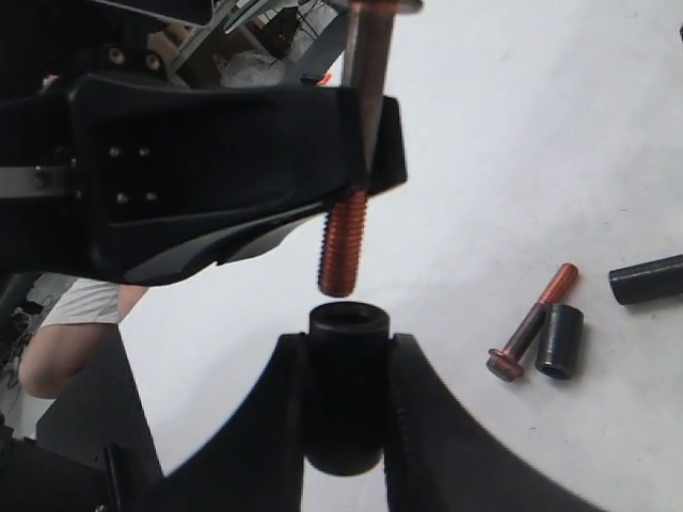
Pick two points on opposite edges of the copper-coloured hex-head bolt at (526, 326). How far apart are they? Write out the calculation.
Real size: about 6.9 cm
Endpoints: (498, 376), (558, 270)
Size in pixels = sqrt((558 - 498)^2 + (376 - 270)^2) = 122 px
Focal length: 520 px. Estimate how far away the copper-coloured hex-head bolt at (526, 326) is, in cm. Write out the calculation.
Depth = focal length * real size / size in pixels = 520 * 6.9 / 122 = 29.4 cm
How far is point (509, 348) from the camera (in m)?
0.28
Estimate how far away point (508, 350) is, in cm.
28.1
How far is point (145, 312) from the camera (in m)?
0.66
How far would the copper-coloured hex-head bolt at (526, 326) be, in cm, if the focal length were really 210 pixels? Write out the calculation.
Depth = focal length * real size / size in pixels = 210 * 6.9 / 122 = 11.9 cm
